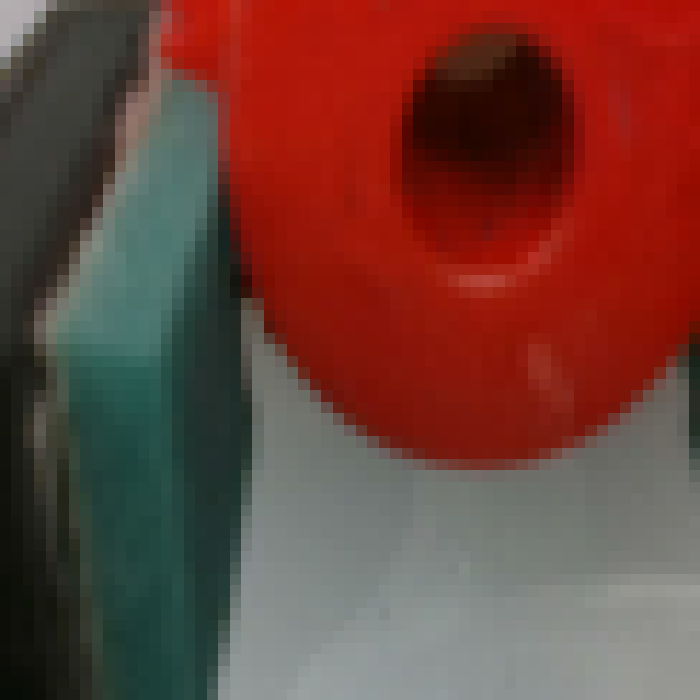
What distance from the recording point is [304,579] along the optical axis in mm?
231

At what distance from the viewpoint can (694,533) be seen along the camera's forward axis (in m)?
0.223

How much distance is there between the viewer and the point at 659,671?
0.764 feet

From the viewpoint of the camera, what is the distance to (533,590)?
0.739ft

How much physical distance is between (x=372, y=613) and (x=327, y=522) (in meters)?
0.031

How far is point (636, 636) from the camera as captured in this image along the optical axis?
23.1 centimetres

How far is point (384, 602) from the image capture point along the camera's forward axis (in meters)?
0.231

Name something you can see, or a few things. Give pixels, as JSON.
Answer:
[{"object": "red gear", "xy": [464, 154]}]

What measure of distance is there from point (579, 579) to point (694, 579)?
0.115ft

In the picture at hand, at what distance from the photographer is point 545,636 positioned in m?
0.229

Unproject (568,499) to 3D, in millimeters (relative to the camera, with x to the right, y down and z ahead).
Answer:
(56, 38, 217)

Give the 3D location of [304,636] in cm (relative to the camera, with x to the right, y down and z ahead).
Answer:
(-1.3, 8.1, 23.7)

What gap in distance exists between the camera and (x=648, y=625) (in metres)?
0.230

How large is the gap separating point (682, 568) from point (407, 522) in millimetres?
80
